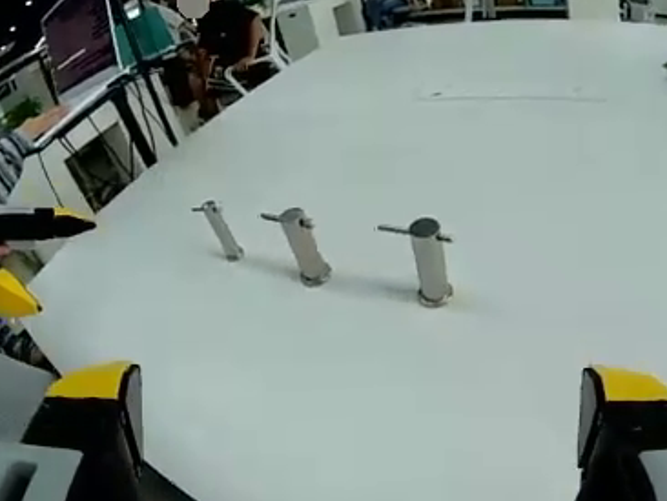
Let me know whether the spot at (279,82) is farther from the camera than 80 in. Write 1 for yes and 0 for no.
0
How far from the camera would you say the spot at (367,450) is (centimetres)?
20.0 cm
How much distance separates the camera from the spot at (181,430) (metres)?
0.237 m
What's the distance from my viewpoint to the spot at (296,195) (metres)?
0.427 m
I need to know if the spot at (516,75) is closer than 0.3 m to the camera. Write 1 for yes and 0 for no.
0
